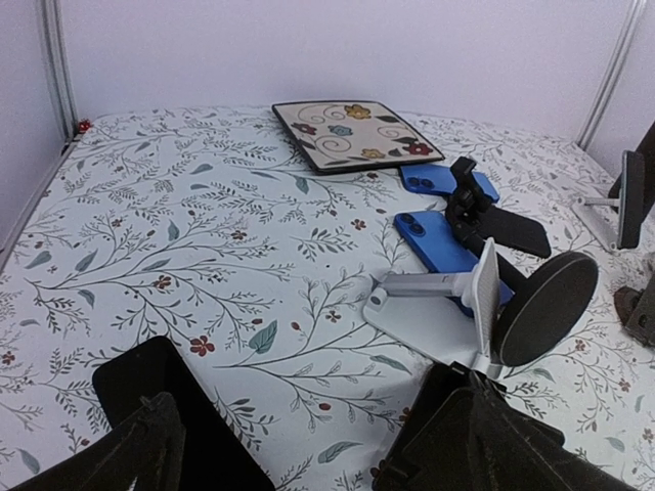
Give me the depth of the surface at (298, 254).
1) 13 inches 2) 6 inches
1)
What's the distance from my viewpoint to the surface at (51, 40)?
1) 15 inches 2) 31 inches
1)
How far does the camera sit from the surface at (491, 352)?
1) 10 inches 2) 5 inches
1)
Has the surface at (621, 275) got more than 10 inches of space between it and the camera?
1) Yes 2) No
1)
From the camera, how far is the surface at (284, 312)?
1) 11 inches 2) 16 inches 3) 8 inches
1)
Where along the depth axis is the surface at (463, 57), counting from the camera?
1) 39 inches 2) 23 inches
2)
distance camera the surface at (409, 361)
1) 22 inches 2) 10 inches 3) 5 inches 4) 2 inches
2)
If I drew a straight line from the surface at (51, 40) to the surface at (298, 254), how long would it be?
1) 21 inches 2) 13 inches
1)
